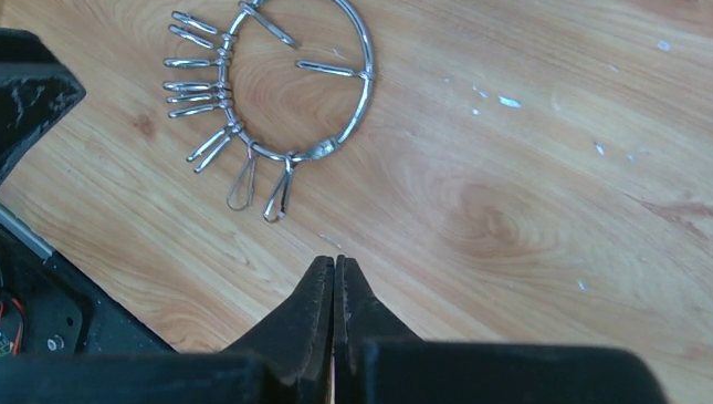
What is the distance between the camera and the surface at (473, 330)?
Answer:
Around 8.3 inches.
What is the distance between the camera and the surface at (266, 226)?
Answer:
Around 9.7 inches.
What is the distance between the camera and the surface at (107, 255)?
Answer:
Around 11.7 inches.
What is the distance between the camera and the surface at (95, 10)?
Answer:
Around 10.8 inches.
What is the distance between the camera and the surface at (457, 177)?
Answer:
Around 8.1 inches.
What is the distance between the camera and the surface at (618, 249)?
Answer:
Around 7.3 inches.
